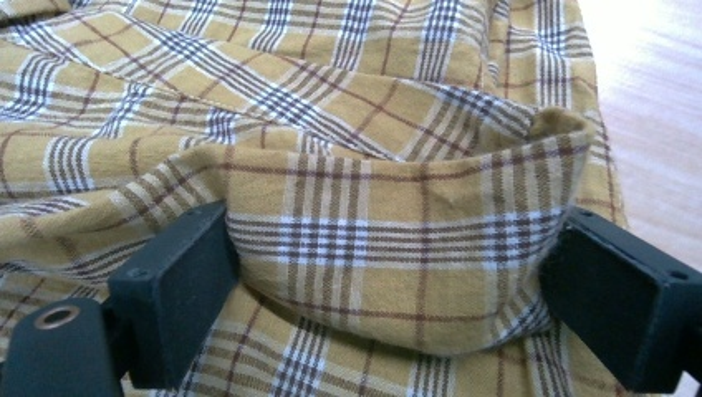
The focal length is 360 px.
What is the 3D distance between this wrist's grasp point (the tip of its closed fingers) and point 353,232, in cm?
3.3

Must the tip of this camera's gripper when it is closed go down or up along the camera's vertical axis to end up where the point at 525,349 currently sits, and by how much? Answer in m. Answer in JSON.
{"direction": "down", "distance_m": 0.029}

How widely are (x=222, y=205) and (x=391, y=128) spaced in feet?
0.17

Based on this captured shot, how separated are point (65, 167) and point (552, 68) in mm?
143

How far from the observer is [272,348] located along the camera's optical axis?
82 mm

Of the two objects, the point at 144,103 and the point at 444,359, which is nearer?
the point at 444,359

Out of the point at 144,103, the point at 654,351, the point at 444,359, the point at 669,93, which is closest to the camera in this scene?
the point at 654,351

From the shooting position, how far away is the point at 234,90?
113 mm

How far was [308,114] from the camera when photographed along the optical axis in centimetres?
10.6

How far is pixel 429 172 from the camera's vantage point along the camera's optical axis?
79 mm

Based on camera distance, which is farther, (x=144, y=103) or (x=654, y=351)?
(x=144, y=103)

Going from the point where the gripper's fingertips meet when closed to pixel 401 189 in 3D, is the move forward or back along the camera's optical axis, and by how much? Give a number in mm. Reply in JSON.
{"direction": "back", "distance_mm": 32}

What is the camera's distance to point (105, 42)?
0.13 meters

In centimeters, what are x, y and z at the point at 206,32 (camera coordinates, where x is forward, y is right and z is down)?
(13.4, -5.4, -6.2)

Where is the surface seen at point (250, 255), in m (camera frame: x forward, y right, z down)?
(0.083, -0.023, 0.013)

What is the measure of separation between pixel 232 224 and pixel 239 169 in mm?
13

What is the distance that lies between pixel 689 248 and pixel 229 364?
0.13 metres

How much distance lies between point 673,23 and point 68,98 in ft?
0.75

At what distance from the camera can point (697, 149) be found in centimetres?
12.2

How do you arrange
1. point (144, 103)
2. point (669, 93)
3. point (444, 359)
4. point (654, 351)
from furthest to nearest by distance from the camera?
point (669, 93)
point (144, 103)
point (444, 359)
point (654, 351)

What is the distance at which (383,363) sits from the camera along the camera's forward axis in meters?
0.08

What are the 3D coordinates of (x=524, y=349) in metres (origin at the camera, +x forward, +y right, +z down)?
(0.083, 0.040, 0.035)

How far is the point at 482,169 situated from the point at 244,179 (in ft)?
0.17

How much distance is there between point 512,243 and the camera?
73 mm

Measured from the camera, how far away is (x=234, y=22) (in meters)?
0.14

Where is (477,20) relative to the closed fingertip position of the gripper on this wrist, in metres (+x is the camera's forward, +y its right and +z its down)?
(0.002, 0.032, -0.063)
